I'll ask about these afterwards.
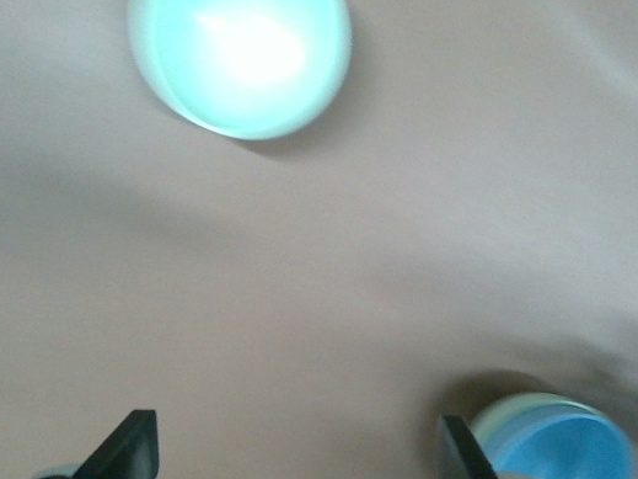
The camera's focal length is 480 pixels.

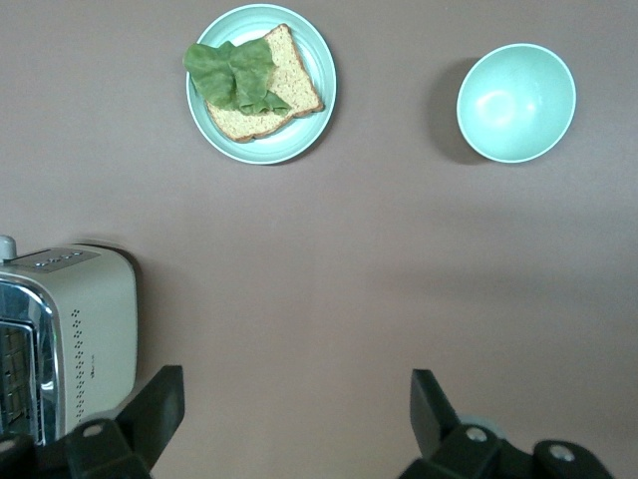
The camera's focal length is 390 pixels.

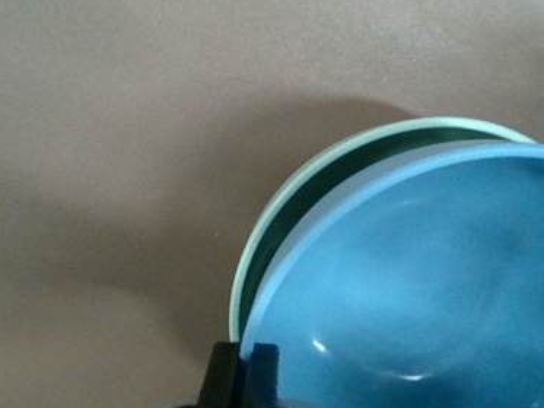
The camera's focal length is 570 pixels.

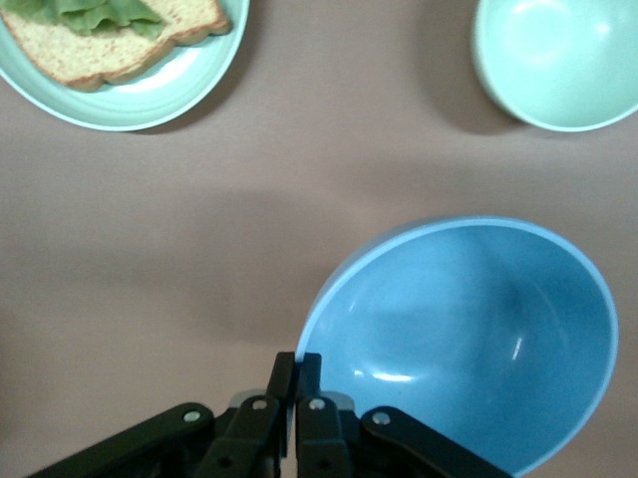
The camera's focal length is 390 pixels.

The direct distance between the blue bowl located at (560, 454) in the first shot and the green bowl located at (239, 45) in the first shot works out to four hundred twenty-seven millimetres.
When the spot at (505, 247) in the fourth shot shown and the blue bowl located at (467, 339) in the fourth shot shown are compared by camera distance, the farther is the blue bowl located at (467, 339) in the fourth shot shown.
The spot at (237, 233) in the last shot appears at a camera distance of three hundred twenty-seven millimetres.
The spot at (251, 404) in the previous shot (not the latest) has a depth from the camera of one hundred thirty millimetres.
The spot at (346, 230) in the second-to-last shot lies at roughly one hundred eighty-six millimetres from the camera.
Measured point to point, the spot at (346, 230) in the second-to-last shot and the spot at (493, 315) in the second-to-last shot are sixty-three millimetres apart.
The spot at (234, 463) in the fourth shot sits eighty-six millimetres from the camera.
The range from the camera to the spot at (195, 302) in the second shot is five hundred ninety-one millimetres.
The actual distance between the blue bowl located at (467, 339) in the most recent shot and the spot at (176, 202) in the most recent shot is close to two hundred forty-six millimetres.
